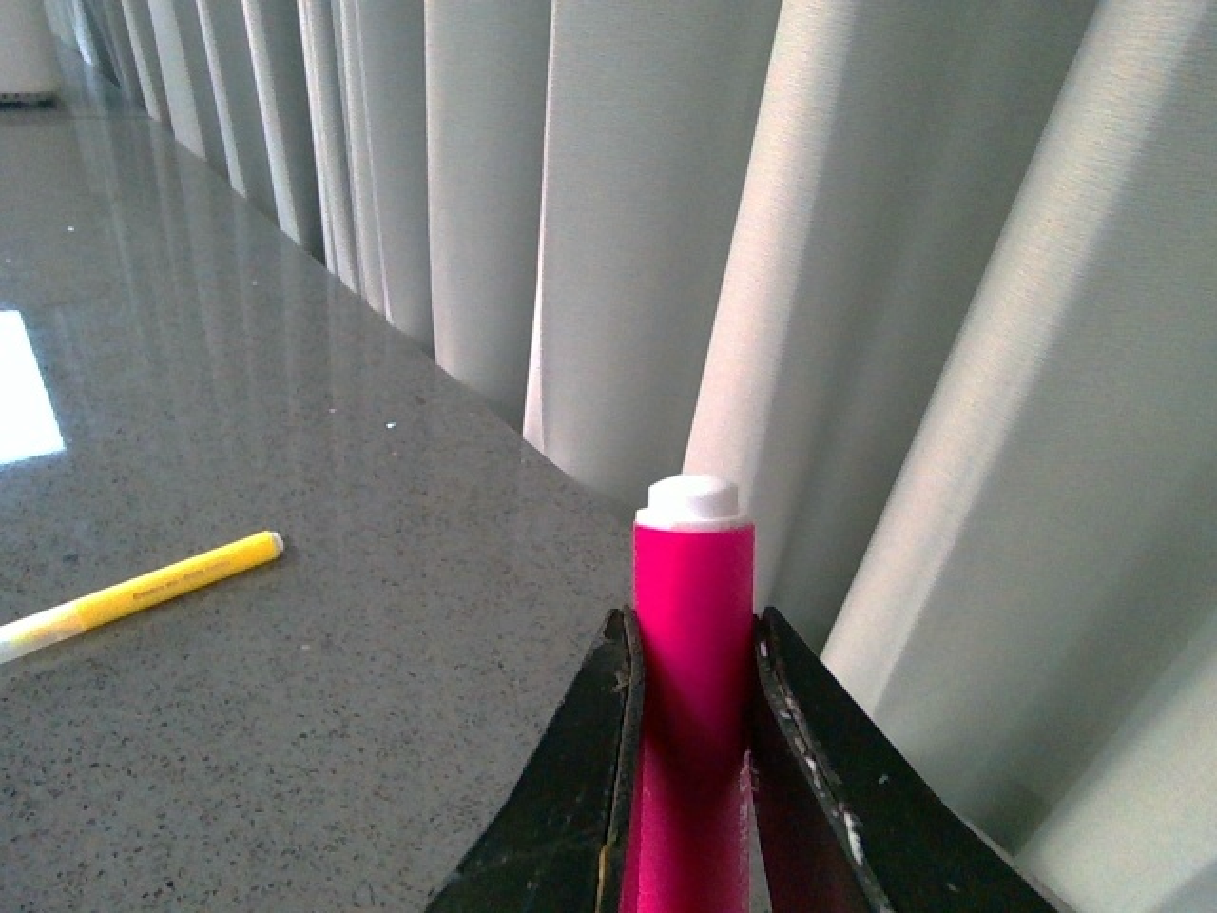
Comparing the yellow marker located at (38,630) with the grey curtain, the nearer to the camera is the grey curtain.
